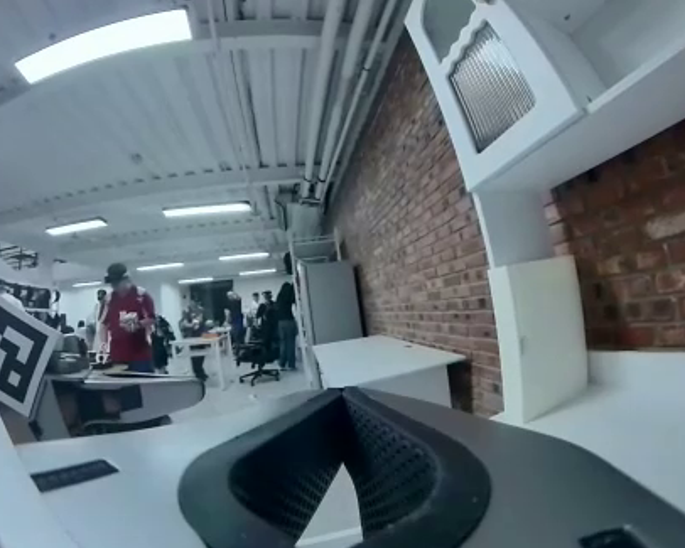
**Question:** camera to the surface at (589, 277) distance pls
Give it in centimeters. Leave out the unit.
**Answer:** 50

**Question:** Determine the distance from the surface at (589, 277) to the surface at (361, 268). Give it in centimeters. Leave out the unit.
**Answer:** 198

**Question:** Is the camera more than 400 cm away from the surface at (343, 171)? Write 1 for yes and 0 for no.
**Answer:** 0

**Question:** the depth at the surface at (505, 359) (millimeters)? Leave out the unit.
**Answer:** 448

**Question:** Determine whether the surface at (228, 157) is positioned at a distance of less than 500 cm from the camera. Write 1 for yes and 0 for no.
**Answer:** 1

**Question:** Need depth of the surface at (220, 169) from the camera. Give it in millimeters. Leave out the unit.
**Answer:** 2712

